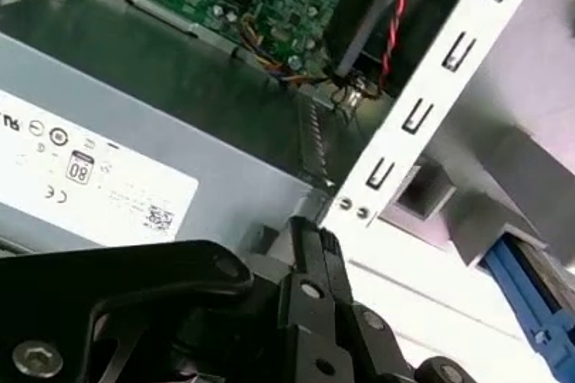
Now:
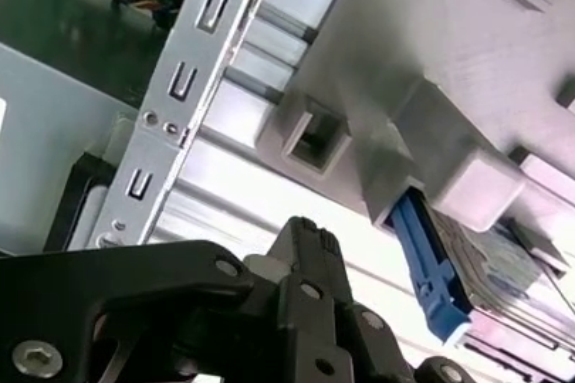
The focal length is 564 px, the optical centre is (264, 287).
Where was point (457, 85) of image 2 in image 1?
[549, 135]
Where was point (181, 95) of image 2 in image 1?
[375, 185]
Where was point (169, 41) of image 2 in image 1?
[374, 140]
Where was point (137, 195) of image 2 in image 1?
hidden
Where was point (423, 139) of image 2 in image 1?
[534, 195]
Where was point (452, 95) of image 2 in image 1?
[542, 144]
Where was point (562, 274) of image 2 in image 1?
out of view
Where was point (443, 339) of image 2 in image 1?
out of view
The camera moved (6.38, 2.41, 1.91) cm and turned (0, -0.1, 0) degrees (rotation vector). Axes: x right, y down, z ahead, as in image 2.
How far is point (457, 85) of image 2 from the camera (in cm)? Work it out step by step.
Same point in image 1: (549, 135)
Lens distortion: small
With the camera's turn undone = (549, 135) rotated by (0, 0.1, 0) degrees = (550, 135)
Shift in x = 550 - 457 = 93 px
Pixels from centre = 550 - 264 = 286 px
Depth = (focal length × move right - pixels from centre × move ahead) / shift = (564 × 6.38 - 286 × 1.91) / 93 = (3598.32 - 546.26) / 93 = 3052.06 / 93 = 32.8 cm
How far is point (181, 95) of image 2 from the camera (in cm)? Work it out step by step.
Same point in image 1: (375, 185)
Lens distortion: small
With the camera's turn undone = (375, 185) rotated by (0, 0.1, 0) degrees = (376, 185)
Shift in x = 376 - 181 = 195 px
Pixels from centre = 376 - 264 = 112 px
Depth = (focal length × move right - pixels from centre × move ahead) / shift = (564 × 6.38 - 112 × 1.91) / 195 = (3598.32 - 213.92) / 195 = 3384.4 / 195 = 17.4 cm
